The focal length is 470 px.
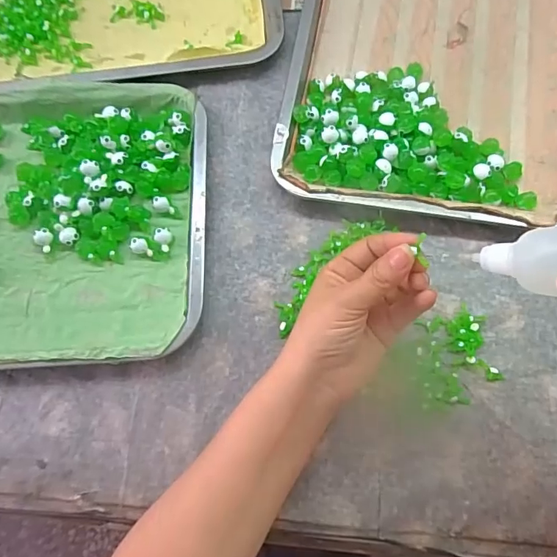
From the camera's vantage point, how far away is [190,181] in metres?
0.400

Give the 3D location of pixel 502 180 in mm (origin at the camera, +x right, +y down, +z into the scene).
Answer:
(189, -83, 376)

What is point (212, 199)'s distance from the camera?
0.408 m

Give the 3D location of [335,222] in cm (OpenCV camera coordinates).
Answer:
(4.9, -4.8, 39.3)

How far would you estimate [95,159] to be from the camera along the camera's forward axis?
41.1 cm

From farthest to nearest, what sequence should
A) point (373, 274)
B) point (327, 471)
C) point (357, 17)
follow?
point (357, 17), point (327, 471), point (373, 274)

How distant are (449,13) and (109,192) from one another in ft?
1.185

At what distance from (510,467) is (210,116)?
0.377m

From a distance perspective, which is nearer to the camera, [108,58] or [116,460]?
[116,460]

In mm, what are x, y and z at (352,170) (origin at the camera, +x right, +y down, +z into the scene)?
(62, -91, 383)

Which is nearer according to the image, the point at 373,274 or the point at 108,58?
the point at 373,274

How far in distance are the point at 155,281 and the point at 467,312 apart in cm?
25.4

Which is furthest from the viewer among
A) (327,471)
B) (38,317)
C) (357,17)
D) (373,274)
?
(357,17)

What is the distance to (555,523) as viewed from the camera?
321mm

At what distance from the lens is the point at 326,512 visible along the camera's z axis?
340mm

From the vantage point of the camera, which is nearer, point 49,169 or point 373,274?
point 373,274

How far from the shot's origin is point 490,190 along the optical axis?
37.1cm

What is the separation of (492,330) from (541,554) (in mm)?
154

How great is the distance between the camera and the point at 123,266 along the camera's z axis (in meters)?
0.402

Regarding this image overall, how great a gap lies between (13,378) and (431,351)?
1.064ft

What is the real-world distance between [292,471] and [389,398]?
91 mm

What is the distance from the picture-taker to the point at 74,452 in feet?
1.200

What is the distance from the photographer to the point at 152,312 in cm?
38.8
